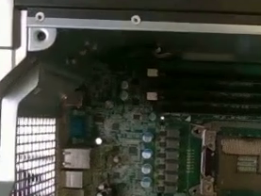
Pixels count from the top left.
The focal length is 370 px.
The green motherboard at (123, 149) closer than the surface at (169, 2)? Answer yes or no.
No.
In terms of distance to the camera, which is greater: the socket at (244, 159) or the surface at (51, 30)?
The socket at (244, 159).
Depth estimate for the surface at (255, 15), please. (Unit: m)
0.189 m.
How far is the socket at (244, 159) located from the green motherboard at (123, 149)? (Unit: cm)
11.3 cm.
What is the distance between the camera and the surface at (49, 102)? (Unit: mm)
281 mm.
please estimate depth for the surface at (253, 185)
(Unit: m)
0.323 m.
